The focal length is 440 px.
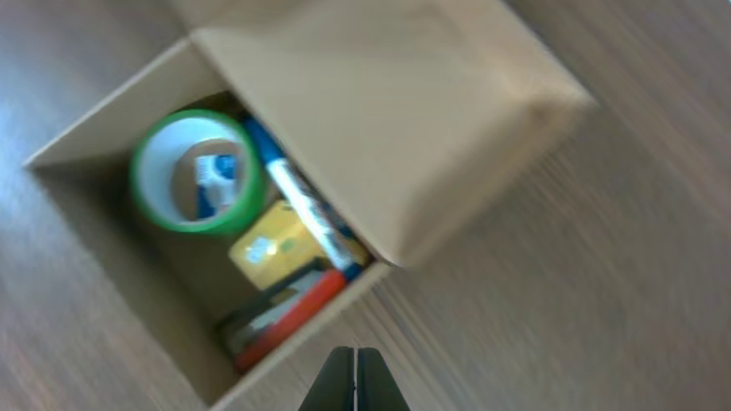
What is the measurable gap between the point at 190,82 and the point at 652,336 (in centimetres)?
40.2

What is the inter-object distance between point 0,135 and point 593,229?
19.96 inches

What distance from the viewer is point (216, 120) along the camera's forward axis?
0.32 metres

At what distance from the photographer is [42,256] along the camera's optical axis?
0.35 metres

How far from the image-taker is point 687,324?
348 millimetres

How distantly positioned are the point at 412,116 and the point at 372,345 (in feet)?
0.60

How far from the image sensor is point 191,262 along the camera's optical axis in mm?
350

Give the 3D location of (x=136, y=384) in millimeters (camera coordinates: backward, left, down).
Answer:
(-342, 182, 142)

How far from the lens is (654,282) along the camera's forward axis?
35.3cm

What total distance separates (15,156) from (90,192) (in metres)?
0.11

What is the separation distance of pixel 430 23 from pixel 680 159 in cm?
25.0

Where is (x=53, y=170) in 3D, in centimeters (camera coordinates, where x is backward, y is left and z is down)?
(-27.8, 20.3, -2.3)

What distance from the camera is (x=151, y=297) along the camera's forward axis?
28.5 cm

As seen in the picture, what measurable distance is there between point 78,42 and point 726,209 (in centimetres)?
57.0

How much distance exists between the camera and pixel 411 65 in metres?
0.28

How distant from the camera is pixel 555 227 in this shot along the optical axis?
14.12 inches

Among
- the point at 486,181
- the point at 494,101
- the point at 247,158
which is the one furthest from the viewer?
the point at 247,158

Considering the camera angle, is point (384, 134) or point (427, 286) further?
point (427, 286)

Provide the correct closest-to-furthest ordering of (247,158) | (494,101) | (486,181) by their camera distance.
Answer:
(486,181)
(494,101)
(247,158)

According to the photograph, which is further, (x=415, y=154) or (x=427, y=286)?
(x=427, y=286)

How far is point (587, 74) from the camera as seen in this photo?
0.38 meters

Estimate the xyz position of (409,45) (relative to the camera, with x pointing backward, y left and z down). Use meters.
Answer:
(-0.280, -0.028, -0.103)

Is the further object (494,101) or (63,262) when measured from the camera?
(63,262)
